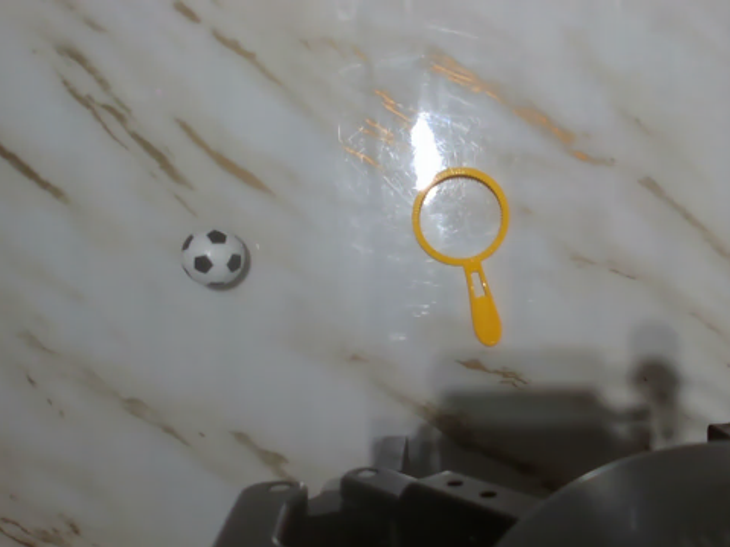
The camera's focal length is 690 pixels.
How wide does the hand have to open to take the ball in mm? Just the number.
35
